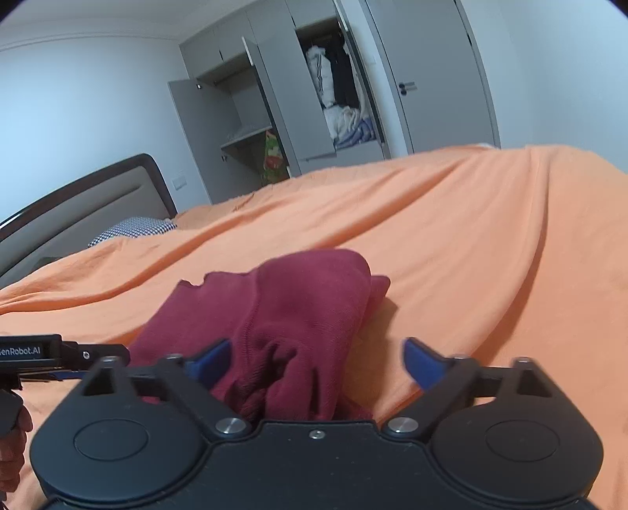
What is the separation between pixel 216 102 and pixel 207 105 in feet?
0.579

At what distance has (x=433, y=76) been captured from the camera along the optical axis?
200.2 cm

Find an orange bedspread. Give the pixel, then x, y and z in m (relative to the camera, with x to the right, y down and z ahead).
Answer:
[451, 235], at (0.173, -0.046, 0.352)

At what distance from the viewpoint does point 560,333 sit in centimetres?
16.9

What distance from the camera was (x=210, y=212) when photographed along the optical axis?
1.625m

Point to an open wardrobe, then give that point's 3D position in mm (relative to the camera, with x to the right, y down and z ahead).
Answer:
[314, 98], at (-31, -1562, 2334)

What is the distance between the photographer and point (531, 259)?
249 mm

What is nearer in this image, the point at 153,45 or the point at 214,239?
the point at 214,239

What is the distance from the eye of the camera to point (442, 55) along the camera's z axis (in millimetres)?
1868

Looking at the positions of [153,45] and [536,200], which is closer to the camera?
[536,200]

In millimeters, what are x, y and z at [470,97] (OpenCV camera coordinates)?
(1346, -1537, 2003)

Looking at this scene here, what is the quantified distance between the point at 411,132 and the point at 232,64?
1.962 metres

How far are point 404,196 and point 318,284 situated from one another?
39.7 centimetres

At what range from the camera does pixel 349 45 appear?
1998mm

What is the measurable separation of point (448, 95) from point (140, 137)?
8.712 feet

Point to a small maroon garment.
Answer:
(298,314)

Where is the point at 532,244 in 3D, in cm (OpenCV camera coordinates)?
(24.3, -3.1, 26.8)

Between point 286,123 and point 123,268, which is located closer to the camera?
point 123,268

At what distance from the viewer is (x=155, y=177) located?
1.848 m

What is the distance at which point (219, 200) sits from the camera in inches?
110.68
